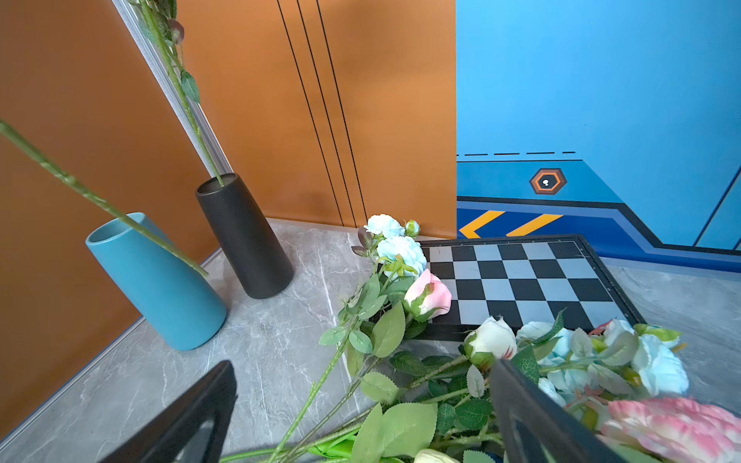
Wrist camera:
fingertips to the black vase @ (245, 240):
0.383 m
the pink bud lateral side:
right
the teal vase @ (156, 284) horizontal offset from tool tip:
left by 0.295 m
